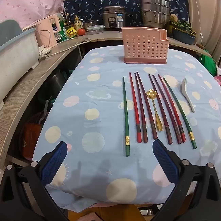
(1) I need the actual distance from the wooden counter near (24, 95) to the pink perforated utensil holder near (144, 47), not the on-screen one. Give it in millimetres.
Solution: 434 mm.
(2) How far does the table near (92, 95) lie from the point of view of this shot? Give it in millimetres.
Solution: 286 mm.
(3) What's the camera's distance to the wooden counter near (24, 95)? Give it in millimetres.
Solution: 224 mm.
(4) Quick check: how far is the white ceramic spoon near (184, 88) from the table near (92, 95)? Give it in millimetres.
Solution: 273 mm.
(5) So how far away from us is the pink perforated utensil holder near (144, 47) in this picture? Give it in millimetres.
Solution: 320 mm.
